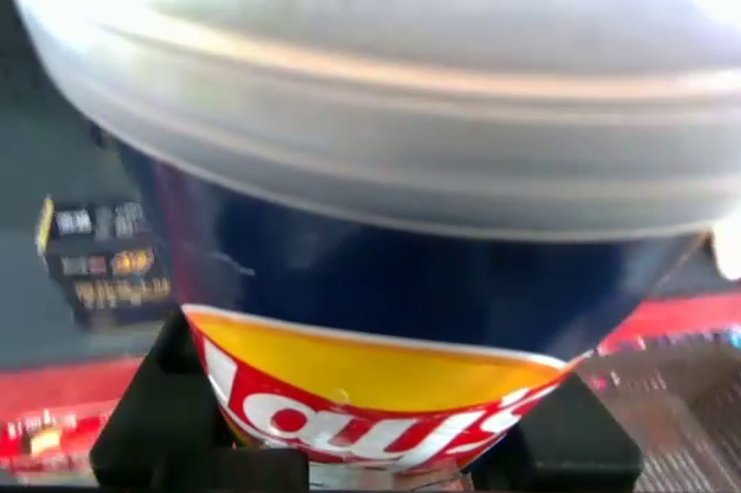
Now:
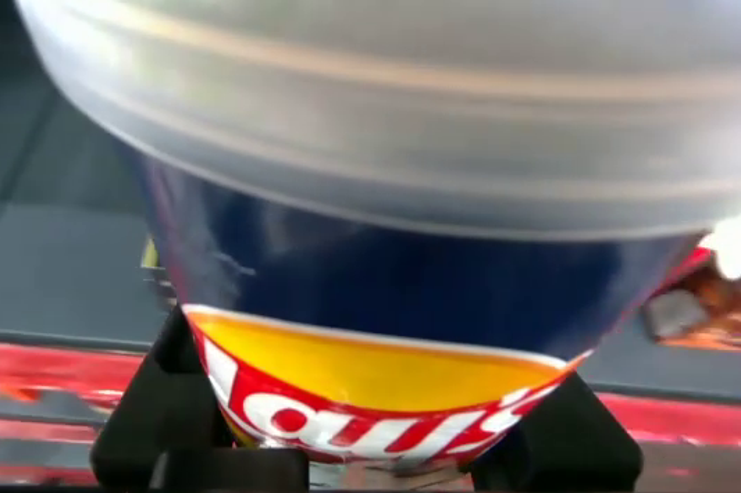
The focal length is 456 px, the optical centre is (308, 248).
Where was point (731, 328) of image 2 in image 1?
hidden
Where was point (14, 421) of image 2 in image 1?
out of view
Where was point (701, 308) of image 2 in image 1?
hidden
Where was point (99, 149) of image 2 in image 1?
out of view
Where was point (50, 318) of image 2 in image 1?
out of view
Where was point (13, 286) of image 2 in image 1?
out of view
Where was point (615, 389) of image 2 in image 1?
hidden
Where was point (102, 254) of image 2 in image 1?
out of view
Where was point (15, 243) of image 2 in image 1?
out of view
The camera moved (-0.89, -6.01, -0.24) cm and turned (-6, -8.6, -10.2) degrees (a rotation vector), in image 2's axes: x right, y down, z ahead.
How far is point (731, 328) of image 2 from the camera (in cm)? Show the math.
Match in image 1: hidden, so can't triangulate
Estimated depth: about 38.0 cm
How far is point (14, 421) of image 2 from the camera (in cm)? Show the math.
Match in image 1: out of view, so can't triangulate
Estimated depth: about 68.2 cm
